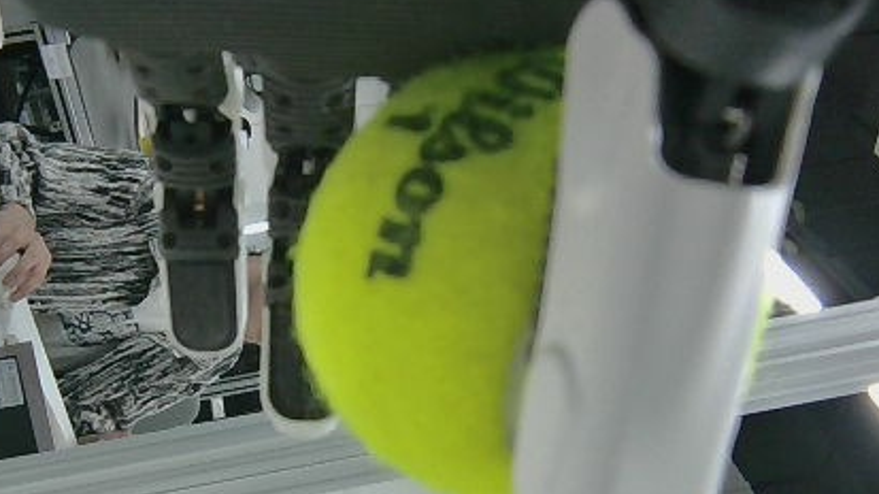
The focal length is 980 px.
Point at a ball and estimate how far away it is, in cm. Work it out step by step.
Position in the image: (420, 254)
Edge pixels: (392, 468), (445, 67)
Size in pixels = sqrt((445 - 392)^2 + (468 - 67)^2) = 404 px
Real size ≈ 4.8 cm
Distance = focal length * real size / size in pixels = 980 * 4.8 / 404 = 11.6 cm
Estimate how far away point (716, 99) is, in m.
0.083
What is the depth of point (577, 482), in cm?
9.6
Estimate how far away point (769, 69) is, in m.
0.081
